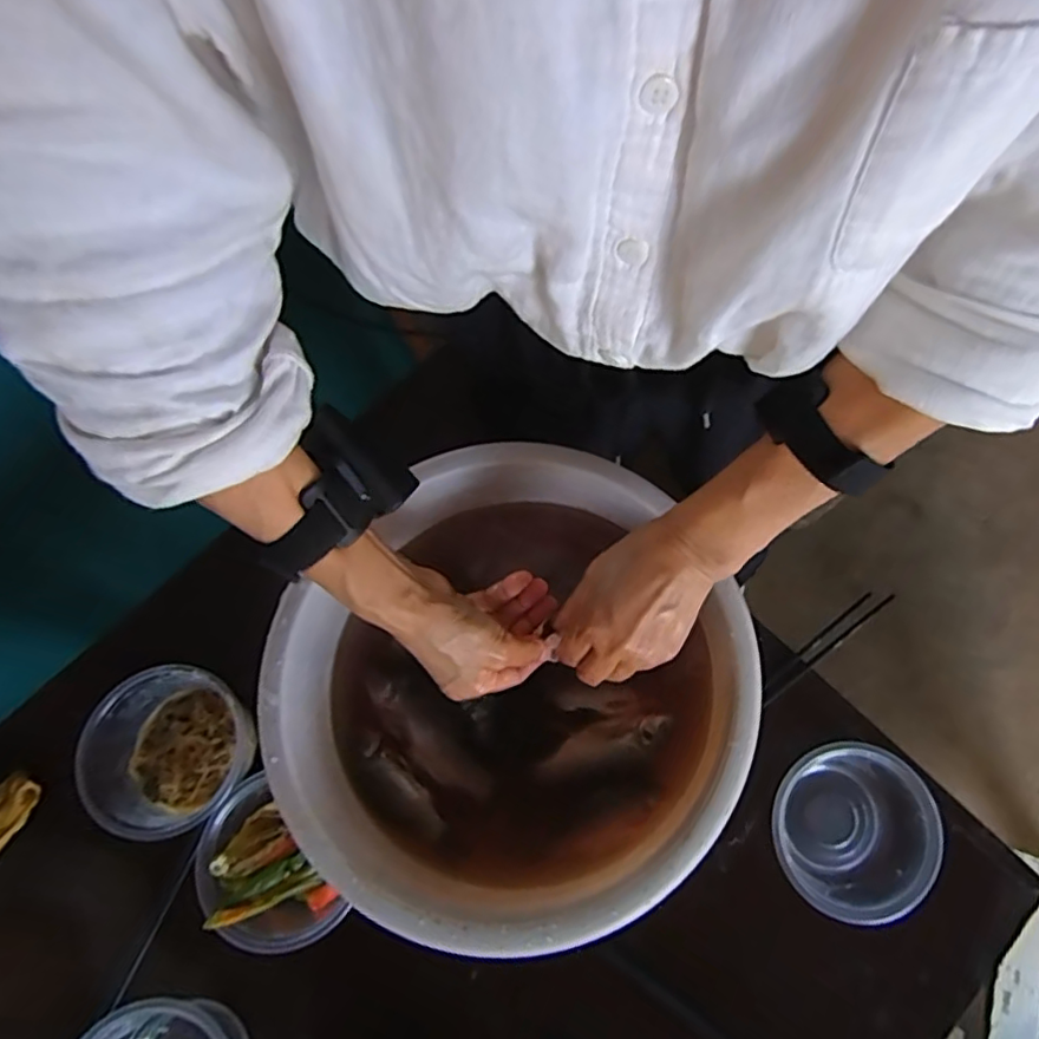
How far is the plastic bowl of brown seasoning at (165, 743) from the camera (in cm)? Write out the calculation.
Edge pixels: (75, 753), (255, 753)
True size ≈ 13.4 cm
Apparent size = 255 - 75 = 180 px
Focal length ≈ 670 px
Depth = focal length · true size / apparent size = 670 · 13.4 / 180 = 49.9 cm
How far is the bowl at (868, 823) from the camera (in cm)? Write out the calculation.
Edge pixels: (860, 742), (860, 927)
True size ≈ 13.6 cm
Apparent size = 927 - 742 = 185 px
Depth = focal length · true size / apparent size = 670 · 13.6 / 185 = 49.3 cm
